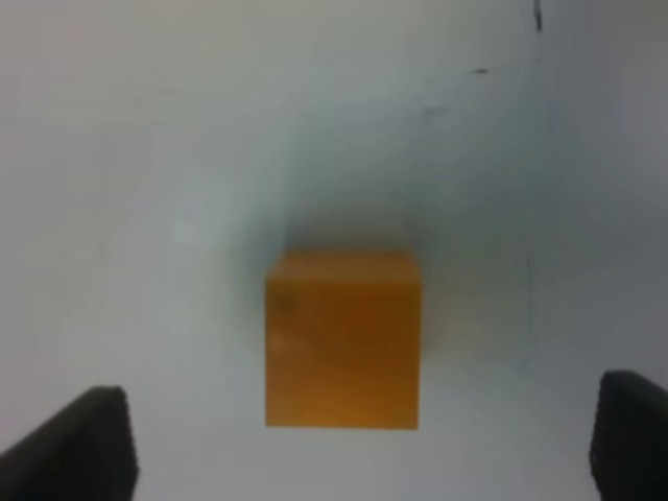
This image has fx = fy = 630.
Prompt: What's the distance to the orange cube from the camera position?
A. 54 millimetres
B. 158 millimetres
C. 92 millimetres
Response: B. 158 millimetres

